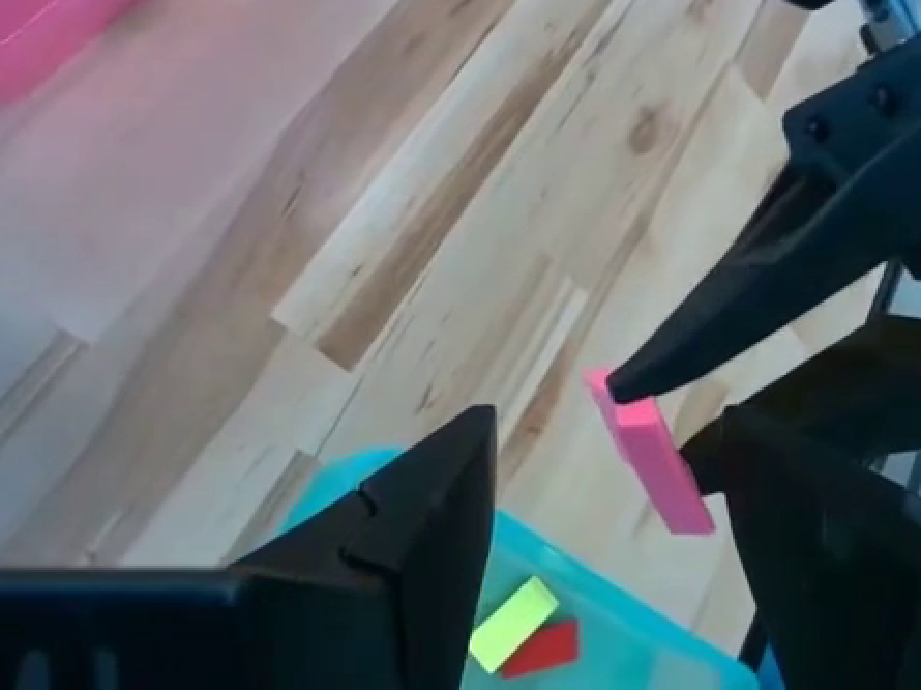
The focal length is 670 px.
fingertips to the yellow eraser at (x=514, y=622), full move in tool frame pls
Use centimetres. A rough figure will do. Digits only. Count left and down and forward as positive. 3, 20, 17
